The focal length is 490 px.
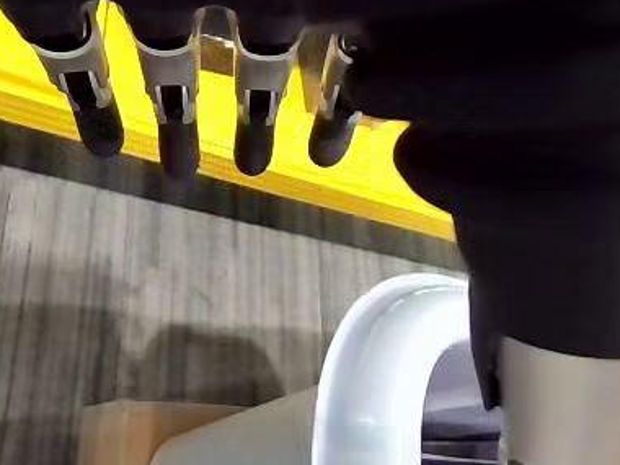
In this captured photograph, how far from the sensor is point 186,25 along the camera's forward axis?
0.12 meters

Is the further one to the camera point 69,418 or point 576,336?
point 69,418

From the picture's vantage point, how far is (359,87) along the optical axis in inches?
2.77

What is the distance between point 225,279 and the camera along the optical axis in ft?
2.15

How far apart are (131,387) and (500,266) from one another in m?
0.56

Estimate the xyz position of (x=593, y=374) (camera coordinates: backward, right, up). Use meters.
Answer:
(-0.076, 0.042, -0.021)

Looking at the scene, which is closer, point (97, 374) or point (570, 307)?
point (570, 307)

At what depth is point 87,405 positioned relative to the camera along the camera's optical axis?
0.53 meters

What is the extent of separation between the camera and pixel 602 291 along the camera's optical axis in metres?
0.07

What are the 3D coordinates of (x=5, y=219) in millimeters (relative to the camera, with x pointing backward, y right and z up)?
(-536, -345, 15)

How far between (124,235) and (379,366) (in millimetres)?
514

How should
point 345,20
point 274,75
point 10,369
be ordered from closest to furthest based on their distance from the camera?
1. point 345,20
2. point 274,75
3. point 10,369

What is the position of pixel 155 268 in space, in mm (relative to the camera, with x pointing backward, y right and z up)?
(-609, -196, -45)

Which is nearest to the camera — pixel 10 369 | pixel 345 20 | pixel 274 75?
pixel 345 20

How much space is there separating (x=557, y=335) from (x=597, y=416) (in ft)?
0.06

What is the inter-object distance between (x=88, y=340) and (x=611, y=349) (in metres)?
0.57

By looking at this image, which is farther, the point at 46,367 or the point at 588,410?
the point at 46,367

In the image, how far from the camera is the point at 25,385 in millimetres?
501

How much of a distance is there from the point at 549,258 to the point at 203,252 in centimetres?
61.1

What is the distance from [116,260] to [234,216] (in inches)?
6.92

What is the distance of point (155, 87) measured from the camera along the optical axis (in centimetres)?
14.6

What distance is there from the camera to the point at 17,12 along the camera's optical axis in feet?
0.28

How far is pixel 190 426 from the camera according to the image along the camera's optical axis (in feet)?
1.30
